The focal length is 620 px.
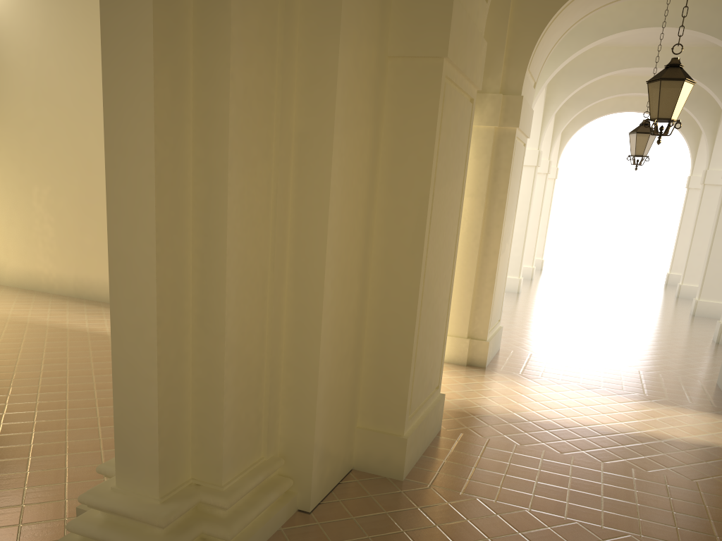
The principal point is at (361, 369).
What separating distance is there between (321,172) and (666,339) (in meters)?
11.3

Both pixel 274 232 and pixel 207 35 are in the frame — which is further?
pixel 274 232

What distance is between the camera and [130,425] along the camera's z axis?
157 inches

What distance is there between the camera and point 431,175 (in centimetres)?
501

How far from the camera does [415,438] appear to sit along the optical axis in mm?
5889

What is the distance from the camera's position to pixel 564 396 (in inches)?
339

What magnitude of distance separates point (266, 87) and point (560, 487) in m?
4.27

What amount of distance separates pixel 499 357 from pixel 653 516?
17.4 feet

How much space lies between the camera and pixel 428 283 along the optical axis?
18.1 ft

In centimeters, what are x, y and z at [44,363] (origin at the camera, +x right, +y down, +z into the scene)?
(-421, -8, 821)

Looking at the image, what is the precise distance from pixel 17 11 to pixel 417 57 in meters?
10.3

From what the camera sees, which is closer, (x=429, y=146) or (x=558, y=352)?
(x=429, y=146)

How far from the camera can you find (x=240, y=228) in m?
3.93

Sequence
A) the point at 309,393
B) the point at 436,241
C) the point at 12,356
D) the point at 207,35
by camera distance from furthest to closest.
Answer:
the point at 12,356
the point at 436,241
the point at 309,393
the point at 207,35

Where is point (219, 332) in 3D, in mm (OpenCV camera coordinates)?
(-912, -238, 3984)

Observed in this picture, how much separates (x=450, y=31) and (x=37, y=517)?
15.8 ft

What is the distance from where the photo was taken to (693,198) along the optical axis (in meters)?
22.7

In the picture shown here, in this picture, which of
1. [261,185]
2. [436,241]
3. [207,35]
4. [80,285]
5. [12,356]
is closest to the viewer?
[207,35]

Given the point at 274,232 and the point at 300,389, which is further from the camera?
the point at 300,389

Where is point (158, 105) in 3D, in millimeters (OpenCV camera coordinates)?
(-1116, -1457, 3410)

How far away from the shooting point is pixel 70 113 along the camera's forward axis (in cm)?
1148

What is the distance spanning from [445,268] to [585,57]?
1339cm

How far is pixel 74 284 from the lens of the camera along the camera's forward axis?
12406 mm
